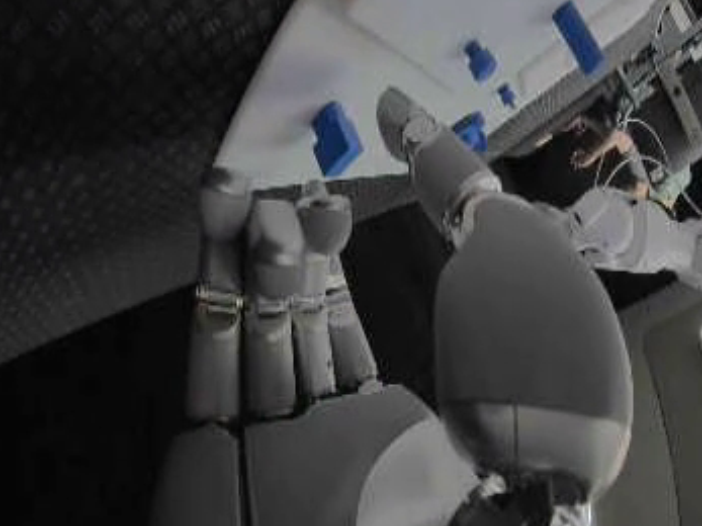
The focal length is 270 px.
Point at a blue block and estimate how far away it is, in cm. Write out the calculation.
Pixel: (338, 142)
Edge pixels: (320, 113), (347, 167)
Span in the image = √((347 - 320)² + (167 - 113)²) = 60 px
Real span ≈ 2.6 cm
Depth = focal length × real span / span in the image = 270 × 2.6 / 60 = 11.7 cm
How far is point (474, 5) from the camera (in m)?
0.090
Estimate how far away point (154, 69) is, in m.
0.061
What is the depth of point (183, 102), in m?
0.079
